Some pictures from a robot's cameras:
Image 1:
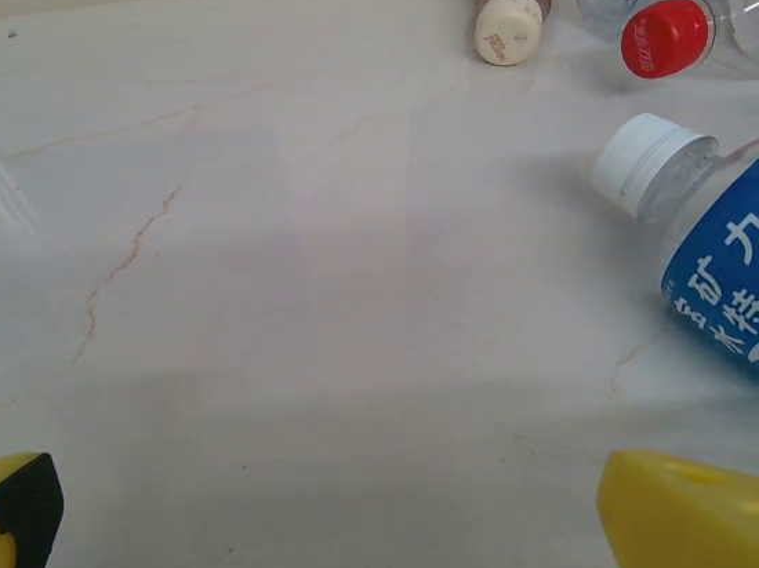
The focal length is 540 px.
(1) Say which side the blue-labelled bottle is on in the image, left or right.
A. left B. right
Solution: B
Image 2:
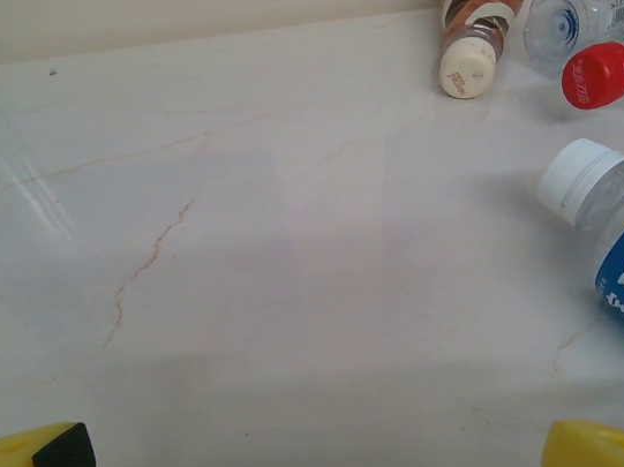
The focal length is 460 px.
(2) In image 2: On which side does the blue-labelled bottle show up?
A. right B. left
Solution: A
